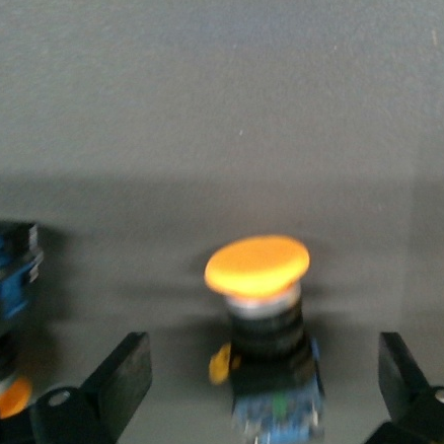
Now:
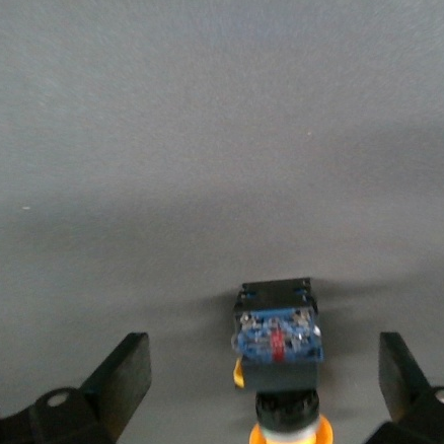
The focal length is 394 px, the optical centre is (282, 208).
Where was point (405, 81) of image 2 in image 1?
[159, 12]
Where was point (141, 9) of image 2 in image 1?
out of view
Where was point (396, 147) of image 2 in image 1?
[143, 87]
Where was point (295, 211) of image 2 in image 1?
[20, 139]
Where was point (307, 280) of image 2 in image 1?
[27, 223]
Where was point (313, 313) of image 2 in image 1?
out of view
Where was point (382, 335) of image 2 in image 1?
on the gripper
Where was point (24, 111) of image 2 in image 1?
out of view
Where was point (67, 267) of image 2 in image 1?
out of view
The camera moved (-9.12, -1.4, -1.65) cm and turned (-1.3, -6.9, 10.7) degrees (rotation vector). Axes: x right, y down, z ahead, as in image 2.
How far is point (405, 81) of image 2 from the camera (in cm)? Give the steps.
Match in image 1: (159, 12)
Lens distortion: small
Without the rotation = (159, 12) rotated by (1.3, 6.9, -10.7) degrees = (174, 29)
Shift in x = 174 - 405 = -231 px
Pixels from centre = 174 - 282 = -108 px
Depth = (focal length × move right - pixels from centre × move ahead) / shift = (394 × (-9.12) - (-108) × (-1.65)) / (-231) = (-3593.28 - 178.2) / (-231) = -3771.48 / (-231) = 16.3 cm
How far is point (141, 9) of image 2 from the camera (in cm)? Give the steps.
Match in image 1: out of view, so can't triangulate
Depth by eye ≈ 15.6 cm
